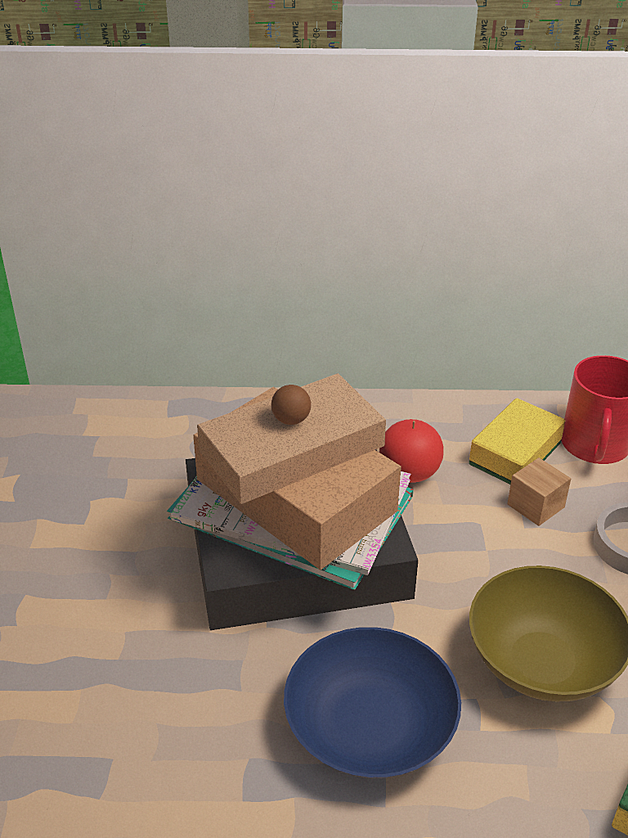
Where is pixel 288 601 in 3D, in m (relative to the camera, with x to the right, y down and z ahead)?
(-0.026, 0.186, 1.054)

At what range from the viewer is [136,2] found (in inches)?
138.86

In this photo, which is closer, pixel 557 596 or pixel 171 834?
pixel 171 834

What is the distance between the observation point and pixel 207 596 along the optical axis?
1026 millimetres

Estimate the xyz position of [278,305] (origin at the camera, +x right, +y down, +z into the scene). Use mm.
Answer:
(-52, -167, 1517)

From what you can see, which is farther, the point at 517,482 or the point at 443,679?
the point at 517,482

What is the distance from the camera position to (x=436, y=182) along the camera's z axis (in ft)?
4.555

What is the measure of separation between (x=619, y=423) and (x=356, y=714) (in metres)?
0.488

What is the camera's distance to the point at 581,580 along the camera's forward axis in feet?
3.445

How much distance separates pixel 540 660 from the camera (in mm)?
1028

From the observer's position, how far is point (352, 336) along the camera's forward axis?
1551mm

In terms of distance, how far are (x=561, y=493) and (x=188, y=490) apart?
42.3 centimetres

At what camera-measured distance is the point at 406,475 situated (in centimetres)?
112.0

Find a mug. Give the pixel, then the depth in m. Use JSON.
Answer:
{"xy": [597, 414], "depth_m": 1.217}

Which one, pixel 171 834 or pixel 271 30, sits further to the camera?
pixel 271 30

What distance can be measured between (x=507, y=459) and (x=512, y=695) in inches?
12.11

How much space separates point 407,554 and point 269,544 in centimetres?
14.3

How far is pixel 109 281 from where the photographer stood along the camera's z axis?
4.902 feet

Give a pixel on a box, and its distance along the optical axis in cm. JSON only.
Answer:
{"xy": [290, 450], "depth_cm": 99.8}
